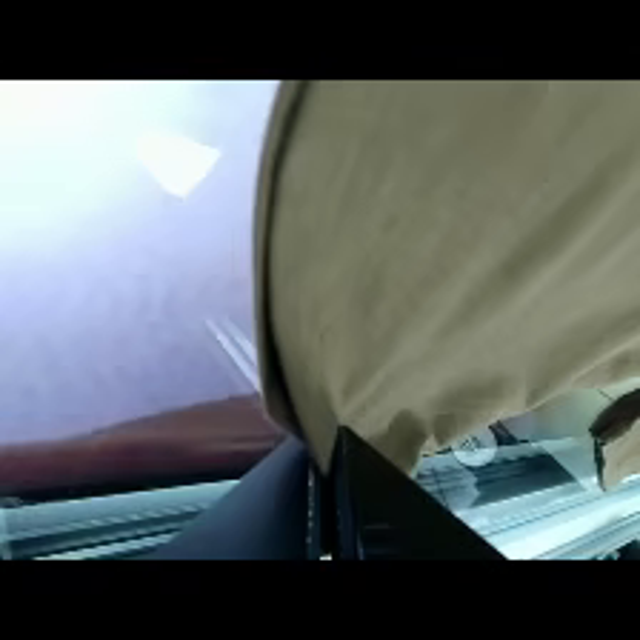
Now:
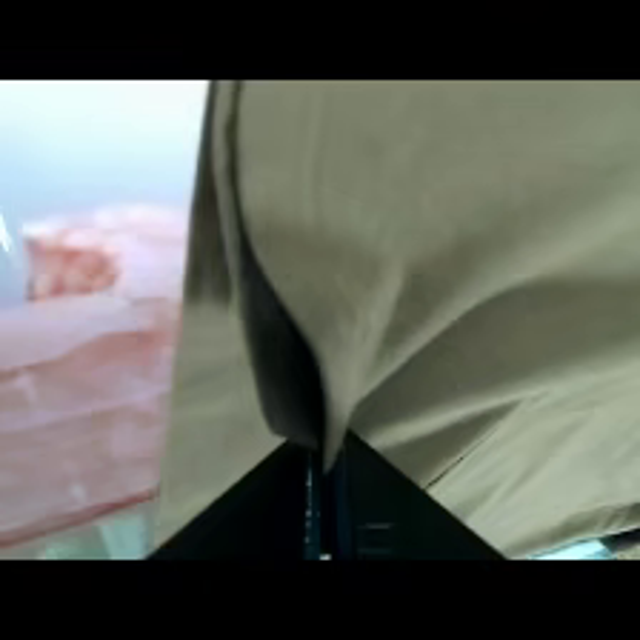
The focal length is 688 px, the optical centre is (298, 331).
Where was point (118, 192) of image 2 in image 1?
out of view
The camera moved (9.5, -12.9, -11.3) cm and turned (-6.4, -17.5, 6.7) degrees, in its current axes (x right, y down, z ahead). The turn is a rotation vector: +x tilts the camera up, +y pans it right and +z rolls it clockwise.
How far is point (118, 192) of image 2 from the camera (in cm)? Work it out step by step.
In image 1: out of view, so can't triangulate
Depth by eye ≈ 15.2 cm
